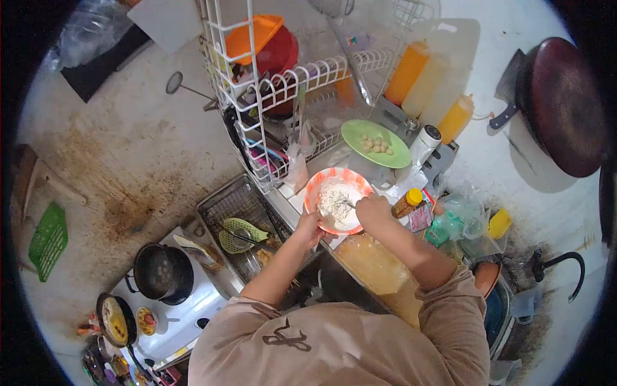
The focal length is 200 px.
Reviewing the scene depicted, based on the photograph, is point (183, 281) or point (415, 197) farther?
point (183, 281)

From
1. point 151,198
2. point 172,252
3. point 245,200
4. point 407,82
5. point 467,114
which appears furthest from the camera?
point 245,200

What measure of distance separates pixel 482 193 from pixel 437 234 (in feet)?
0.721

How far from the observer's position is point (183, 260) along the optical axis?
57.1 cm

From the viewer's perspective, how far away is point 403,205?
1.677 ft

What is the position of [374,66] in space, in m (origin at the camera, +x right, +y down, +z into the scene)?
(0.157, -0.335, 0.406)

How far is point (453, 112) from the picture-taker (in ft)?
1.316

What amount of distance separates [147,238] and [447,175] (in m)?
1.193

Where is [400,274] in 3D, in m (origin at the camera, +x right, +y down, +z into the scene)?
(0.237, 0.206, 0.470)

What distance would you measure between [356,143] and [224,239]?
57.2 cm

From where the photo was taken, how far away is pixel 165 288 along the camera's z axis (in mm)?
500

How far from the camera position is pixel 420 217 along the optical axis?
1.719 ft

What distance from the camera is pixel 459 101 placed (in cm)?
36.0

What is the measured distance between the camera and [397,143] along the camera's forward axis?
20.09 inches

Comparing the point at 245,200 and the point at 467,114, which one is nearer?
the point at 467,114

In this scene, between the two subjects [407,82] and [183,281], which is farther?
[183,281]

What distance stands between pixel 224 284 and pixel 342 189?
0.559 metres

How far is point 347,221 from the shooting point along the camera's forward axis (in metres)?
0.545

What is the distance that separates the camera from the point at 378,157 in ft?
1.566

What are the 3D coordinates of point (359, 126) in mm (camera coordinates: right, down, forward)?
(128, -198, 512)

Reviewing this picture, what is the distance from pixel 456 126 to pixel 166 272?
3.423ft

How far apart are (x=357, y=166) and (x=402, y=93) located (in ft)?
0.902

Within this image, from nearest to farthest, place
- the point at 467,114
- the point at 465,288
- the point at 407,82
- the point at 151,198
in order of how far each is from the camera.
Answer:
the point at 465,288 → the point at 467,114 → the point at 407,82 → the point at 151,198
